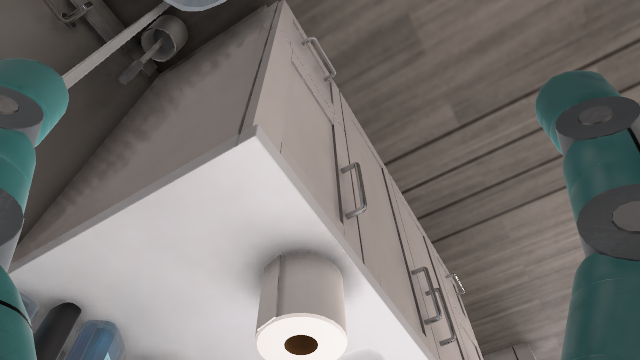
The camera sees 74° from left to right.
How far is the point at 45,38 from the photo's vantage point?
962 mm

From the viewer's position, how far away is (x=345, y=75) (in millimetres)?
1358

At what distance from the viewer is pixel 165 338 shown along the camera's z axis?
2.129 feet

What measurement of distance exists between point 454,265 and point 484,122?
2.265 feet

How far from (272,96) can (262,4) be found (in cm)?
70.9

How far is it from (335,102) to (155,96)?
0.46 meters

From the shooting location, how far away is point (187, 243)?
1.773 feet

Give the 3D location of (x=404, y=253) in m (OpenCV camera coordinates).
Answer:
(0.208, 0.181, 1.043)

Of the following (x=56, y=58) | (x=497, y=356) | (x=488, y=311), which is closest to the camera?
(x=56, y=58)

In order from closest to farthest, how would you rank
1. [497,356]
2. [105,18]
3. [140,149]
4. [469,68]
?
1. [140,149]
2. [105,18]
3. [469,68]
4. [497,356]

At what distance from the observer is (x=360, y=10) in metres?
1.25

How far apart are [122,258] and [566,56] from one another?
138.6 cm

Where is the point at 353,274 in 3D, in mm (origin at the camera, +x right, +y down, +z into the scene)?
(46, 129, 577)

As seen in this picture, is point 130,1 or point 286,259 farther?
point 130,1

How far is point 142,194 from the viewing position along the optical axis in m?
0.51

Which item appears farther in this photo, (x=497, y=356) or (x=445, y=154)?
(x=497, y=356)

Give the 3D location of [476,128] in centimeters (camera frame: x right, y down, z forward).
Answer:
(54.3, -17.9, 147.3)

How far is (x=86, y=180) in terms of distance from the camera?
30.44 inches

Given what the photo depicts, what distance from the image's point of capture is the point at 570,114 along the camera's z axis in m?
0.10

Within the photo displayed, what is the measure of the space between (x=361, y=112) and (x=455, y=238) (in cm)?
71.2

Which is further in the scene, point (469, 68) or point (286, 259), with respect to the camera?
point (469, 68)

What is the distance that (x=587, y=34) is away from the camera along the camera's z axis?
1.30 m

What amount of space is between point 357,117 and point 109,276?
1.02m
